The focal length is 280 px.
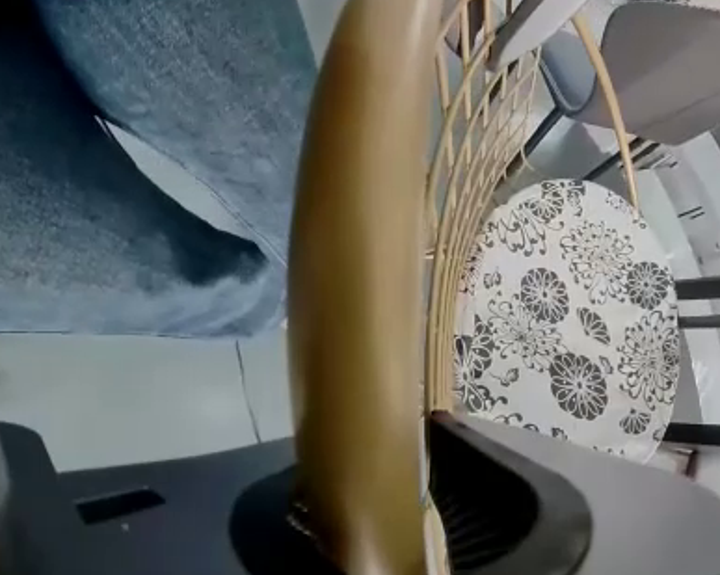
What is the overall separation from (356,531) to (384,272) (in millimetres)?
70

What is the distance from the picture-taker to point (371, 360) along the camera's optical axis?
62mm

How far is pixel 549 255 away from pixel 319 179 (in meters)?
0.325

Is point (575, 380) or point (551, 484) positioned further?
point (575, 380)

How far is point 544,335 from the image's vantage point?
27.7cm

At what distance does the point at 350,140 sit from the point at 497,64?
14.4 centimetres

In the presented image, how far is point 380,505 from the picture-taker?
0.064 meters

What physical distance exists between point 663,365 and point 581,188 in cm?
33.0

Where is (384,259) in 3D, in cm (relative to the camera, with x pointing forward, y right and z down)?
(6.1, 0.5, -0.6)

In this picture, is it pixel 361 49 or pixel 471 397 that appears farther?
pixel 471 397

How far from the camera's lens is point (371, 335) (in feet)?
0.202

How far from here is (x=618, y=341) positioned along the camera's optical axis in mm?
280

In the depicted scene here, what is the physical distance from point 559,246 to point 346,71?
33.7 cm

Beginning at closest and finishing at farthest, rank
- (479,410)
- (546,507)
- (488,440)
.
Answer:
(546,507) → (488,440) → (479,410)

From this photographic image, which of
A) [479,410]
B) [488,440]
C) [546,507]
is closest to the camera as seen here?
[546,507]

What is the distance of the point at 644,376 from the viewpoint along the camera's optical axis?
28.2 centimetres

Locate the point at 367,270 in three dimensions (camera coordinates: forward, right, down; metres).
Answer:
(0.061, 0.002, -0.004)

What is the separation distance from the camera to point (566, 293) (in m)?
0.286

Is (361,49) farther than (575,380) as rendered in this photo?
No

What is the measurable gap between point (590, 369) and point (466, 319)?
0.194m

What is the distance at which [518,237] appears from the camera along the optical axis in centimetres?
27.5

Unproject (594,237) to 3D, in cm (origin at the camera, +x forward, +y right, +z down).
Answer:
(28.8, 30.8, -6.6)

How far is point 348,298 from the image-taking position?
6.1 centimetres
